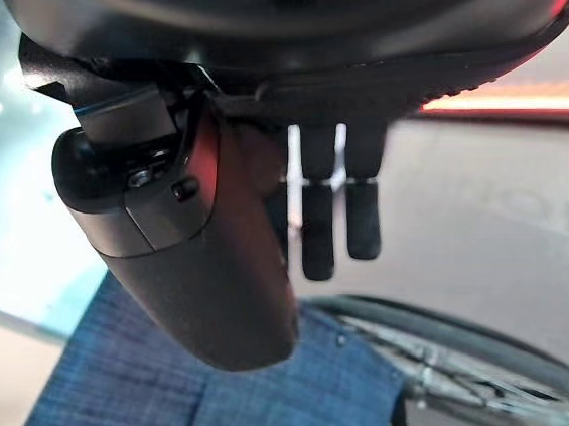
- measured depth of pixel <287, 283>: 9cm.
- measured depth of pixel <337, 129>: 11cm.
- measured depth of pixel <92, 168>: 6cm.
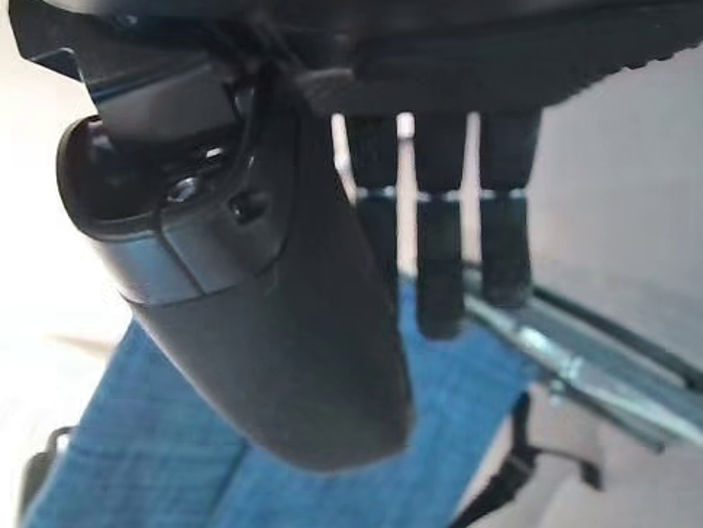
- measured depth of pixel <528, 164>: 12cm.
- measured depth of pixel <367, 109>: 7cm.
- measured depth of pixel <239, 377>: 8cm.
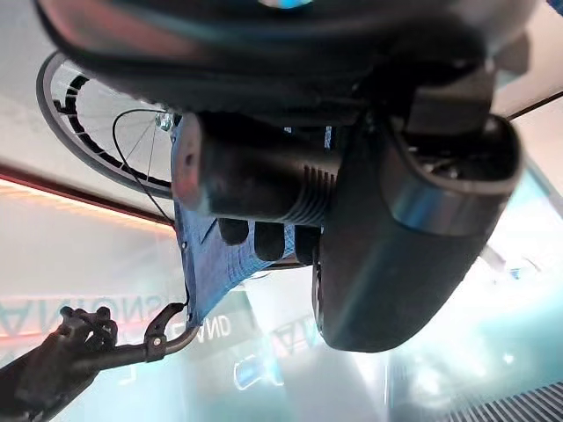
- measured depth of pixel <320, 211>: 8cm.
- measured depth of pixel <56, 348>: 35cm.
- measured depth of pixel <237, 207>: 7cm.
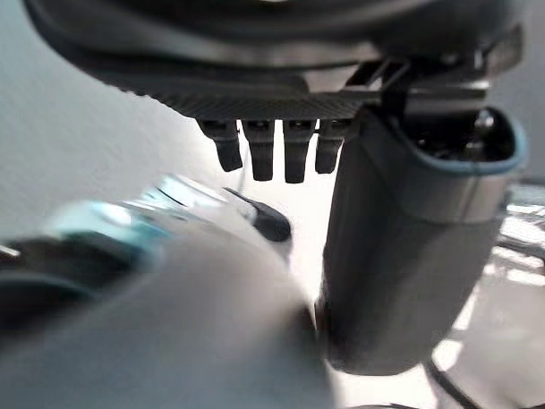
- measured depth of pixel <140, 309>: 14cm.
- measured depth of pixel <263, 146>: 14cm.
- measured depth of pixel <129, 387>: 11cm.
